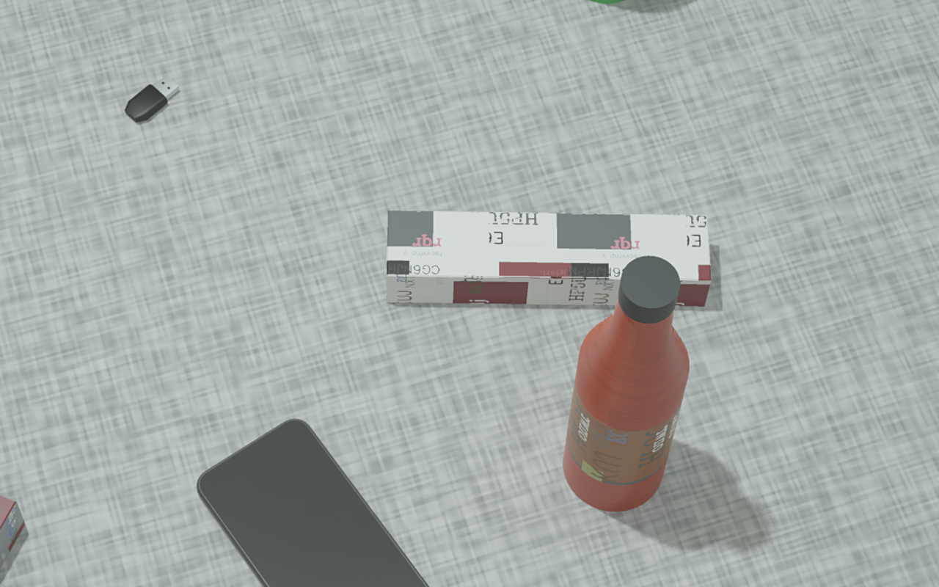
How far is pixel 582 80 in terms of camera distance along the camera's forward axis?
4.885ft

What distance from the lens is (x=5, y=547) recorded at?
131.9 centimetres

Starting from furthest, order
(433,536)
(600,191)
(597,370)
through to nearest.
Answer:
(600,191)
(433,536)
(597,370)

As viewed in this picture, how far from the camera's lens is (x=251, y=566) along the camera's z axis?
1322mm

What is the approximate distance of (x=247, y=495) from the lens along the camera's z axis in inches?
52.79

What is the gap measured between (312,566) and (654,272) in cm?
29.4

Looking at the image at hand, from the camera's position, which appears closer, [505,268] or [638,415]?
[638,415]

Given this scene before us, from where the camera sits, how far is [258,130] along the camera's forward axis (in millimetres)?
1465

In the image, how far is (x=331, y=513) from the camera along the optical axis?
133.7 centimetres

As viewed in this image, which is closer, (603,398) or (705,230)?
(603,398)

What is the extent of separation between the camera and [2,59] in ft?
4.873

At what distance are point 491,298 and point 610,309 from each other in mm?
73

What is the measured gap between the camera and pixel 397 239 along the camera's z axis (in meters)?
1.391

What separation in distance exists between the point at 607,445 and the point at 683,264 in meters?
0.163

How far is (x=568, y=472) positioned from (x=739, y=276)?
0.177m

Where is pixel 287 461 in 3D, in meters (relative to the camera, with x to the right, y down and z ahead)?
(-0.106, 0.098, 1.351)

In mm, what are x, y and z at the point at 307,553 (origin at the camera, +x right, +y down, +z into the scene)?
(-93, 149, 1325)
